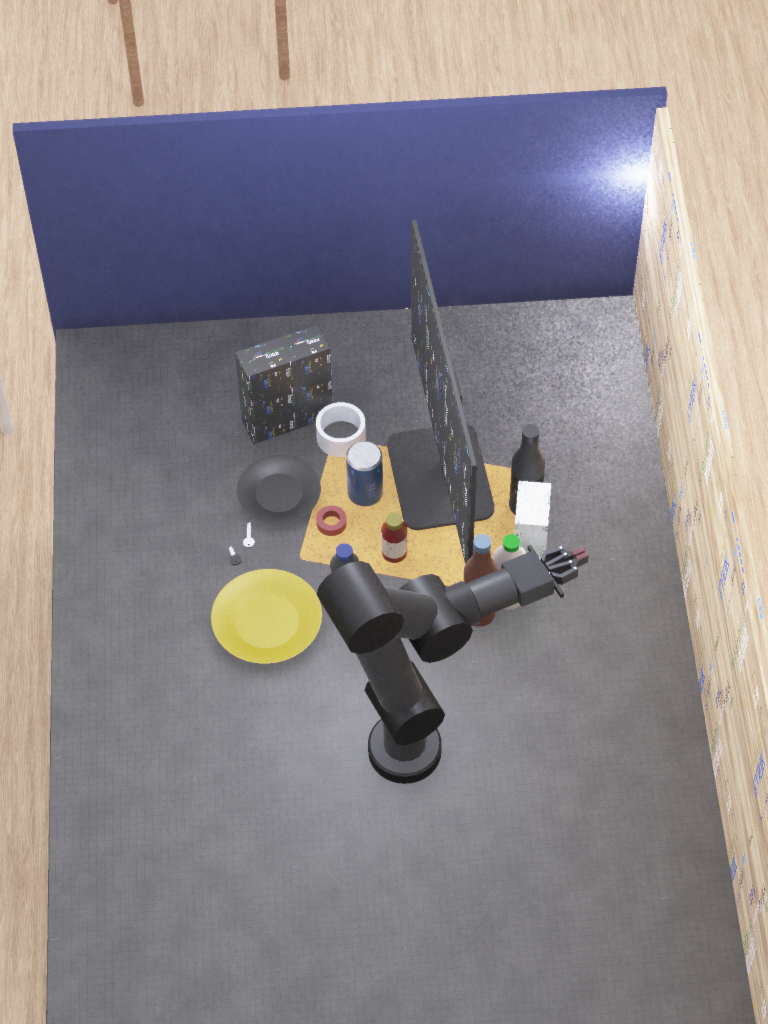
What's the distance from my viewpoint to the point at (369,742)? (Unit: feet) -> Roughly 12.9 ft
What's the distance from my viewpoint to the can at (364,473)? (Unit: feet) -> Roughly 13.6 ft
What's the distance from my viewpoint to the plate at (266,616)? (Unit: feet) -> Roughly 13.4 ft
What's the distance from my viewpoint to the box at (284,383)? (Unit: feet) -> Roughly 13.8 ft
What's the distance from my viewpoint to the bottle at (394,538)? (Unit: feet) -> Roughly 13.5 ft
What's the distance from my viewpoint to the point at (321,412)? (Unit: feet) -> Roughly 14.1 ft
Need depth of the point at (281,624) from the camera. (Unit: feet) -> Roughly 13.4 ft
